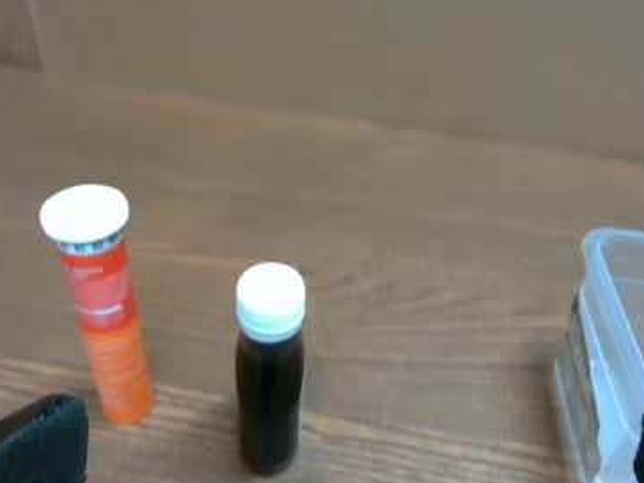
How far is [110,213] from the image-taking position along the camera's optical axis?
0.811 feet

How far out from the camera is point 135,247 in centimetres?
43.8

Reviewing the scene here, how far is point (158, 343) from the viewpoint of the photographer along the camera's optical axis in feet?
1.206

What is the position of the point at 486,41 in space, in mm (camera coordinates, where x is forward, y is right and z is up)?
(557, 164, 199)

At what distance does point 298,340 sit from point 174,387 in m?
0.118

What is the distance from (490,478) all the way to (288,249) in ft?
0.717

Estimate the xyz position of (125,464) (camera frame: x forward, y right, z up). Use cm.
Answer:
(30.5, -10.0, -11.4)

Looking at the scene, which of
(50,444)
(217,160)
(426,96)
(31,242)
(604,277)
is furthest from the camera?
(426,96)

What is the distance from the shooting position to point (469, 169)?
561 millimetres

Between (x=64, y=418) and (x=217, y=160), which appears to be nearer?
(x=64, y=418)

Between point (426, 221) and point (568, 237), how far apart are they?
123 millimetres

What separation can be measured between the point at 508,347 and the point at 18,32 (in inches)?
24.03

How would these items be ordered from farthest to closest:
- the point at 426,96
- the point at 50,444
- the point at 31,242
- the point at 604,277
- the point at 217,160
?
the point at 426,96, the point at 217,160, the point at 31,242, the point at 604,277, the point at 50,444

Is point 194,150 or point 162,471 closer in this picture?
point 162,471

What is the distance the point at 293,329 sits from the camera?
0.252m

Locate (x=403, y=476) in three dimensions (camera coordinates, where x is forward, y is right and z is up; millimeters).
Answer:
(305, 43, -124)

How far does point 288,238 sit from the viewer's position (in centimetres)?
45.7

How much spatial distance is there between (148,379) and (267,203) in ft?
0.692

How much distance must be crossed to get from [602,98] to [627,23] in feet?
0.251

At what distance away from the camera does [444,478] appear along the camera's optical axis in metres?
0.305

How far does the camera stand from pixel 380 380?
0.353 meters

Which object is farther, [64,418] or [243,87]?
[243,87]

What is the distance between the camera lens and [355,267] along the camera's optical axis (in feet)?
1.424
